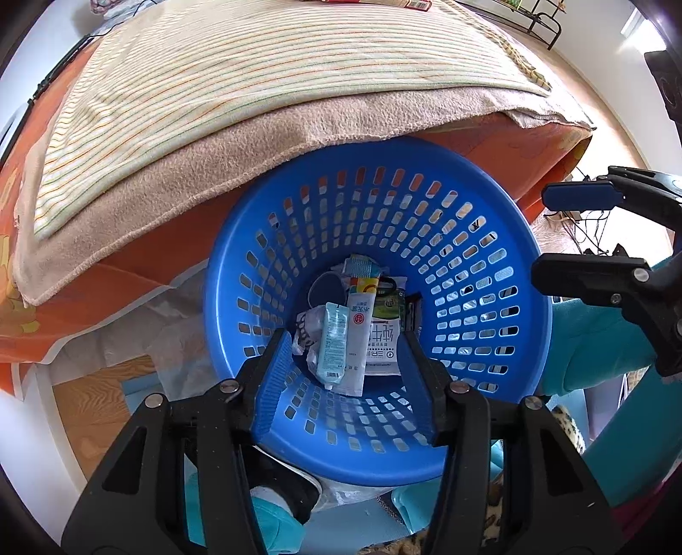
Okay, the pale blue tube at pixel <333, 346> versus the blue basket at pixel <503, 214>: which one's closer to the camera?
the blue basket

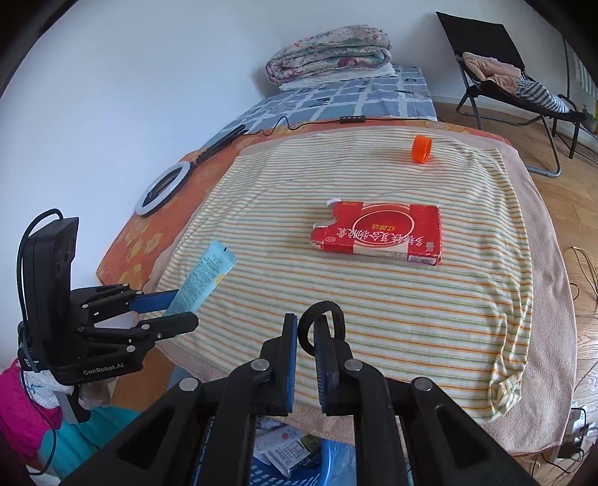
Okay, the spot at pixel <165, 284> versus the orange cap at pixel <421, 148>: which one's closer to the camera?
the orange cap at pixel <421, 148>

